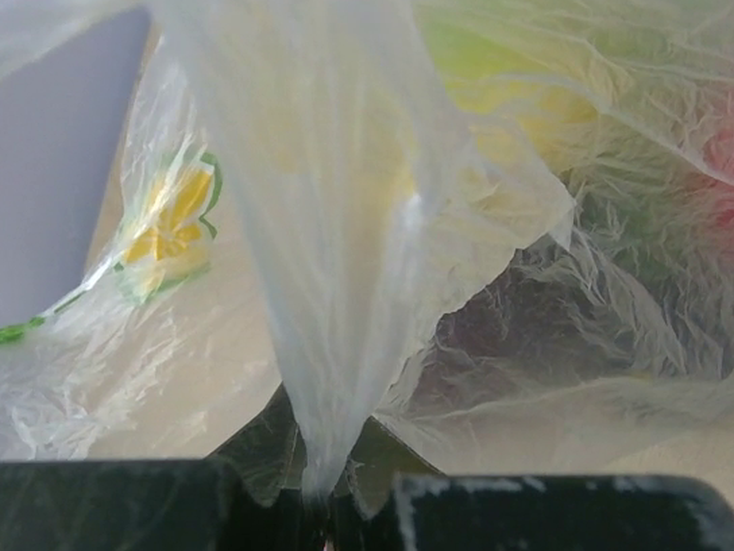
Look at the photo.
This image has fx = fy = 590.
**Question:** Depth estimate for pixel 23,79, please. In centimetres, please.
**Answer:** 63.0 centimeters

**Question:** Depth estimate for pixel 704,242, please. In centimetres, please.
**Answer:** 24.3 centimeters

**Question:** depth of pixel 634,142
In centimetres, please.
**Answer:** 26.0 centimeters

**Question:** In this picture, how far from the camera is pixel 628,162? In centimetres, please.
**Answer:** 26.0 centimeters

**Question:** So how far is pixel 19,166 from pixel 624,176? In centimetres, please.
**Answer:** 64.7 centimeters

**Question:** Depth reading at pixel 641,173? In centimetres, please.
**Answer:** 25.7 centimeters

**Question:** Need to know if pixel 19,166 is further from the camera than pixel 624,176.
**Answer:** yes

